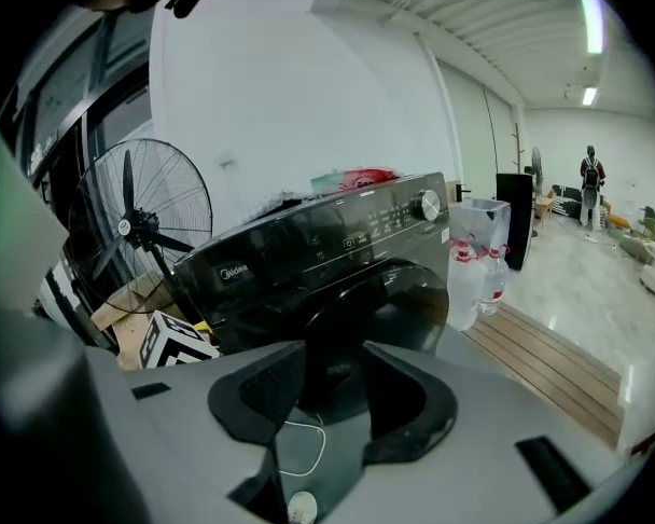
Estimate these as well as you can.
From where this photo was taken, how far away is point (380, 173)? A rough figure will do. 39 cm
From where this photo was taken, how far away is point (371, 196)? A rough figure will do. 25 cm
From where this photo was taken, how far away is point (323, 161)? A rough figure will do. 88 cm
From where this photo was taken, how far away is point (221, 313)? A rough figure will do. 24 cm
